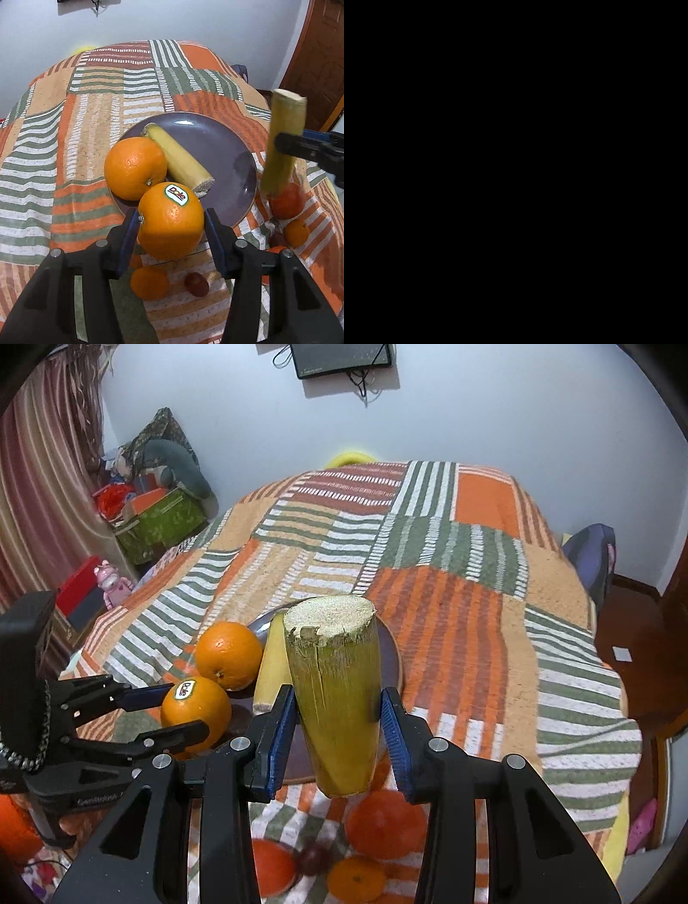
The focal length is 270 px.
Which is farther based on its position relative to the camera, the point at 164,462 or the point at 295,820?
the point at 164,462

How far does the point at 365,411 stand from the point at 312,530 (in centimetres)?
90.9

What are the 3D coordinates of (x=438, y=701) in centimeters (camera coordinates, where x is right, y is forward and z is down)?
(8.3, 20.0, 5.8)

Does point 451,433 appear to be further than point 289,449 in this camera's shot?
No

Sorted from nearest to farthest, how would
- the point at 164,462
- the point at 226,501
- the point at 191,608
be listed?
the point at 191,608 → the point at 164,462 → the point at 226,501

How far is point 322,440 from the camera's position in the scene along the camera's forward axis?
1.001 meters

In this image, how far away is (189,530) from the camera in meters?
1.341

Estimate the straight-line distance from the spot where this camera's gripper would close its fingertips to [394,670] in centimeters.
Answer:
9.4

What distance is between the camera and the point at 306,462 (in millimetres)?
1107

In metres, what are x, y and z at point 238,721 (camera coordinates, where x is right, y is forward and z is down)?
(-0.090, 0.225, 0.084)

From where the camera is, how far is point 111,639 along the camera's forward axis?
304 millimetres

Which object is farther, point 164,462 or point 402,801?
point 164,462

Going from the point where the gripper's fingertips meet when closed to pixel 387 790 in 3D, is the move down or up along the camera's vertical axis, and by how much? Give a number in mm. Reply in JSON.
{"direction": "down", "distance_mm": 64}

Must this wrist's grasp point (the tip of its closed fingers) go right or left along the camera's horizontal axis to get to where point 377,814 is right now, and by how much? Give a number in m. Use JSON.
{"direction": "right", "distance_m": 0.023}

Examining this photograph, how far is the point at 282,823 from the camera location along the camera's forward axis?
15.3cm

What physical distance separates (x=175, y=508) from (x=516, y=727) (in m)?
1.676

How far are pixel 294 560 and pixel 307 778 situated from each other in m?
0.291

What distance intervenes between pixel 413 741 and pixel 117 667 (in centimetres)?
40.8

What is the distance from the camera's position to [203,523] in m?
1.453

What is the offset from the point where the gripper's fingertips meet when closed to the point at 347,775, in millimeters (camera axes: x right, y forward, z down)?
(4, -22, 29)

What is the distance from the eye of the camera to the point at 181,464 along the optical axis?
1089 millimetres

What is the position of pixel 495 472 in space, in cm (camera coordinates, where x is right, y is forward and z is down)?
(34.7, 42.3, -34.3)

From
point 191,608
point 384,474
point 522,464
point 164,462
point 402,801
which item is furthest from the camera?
point 164,462

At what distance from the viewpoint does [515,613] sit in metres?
0.269

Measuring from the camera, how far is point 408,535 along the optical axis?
348 millimetres

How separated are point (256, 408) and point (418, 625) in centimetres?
132.8

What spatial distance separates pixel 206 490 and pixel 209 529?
110.2 centimetres
